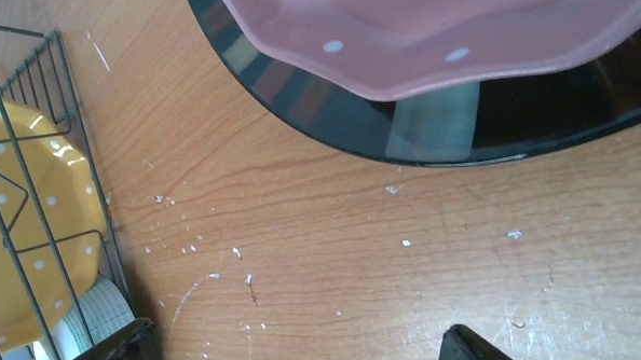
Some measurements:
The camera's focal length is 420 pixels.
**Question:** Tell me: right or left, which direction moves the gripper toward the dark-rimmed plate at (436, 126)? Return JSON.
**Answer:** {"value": "right"}

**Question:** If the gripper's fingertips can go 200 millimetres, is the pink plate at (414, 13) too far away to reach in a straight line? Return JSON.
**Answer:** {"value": false}

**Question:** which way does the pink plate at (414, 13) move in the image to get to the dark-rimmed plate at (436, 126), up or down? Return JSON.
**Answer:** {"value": "down"}

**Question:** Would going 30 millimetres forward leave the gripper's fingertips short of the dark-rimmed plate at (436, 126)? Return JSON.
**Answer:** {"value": true}

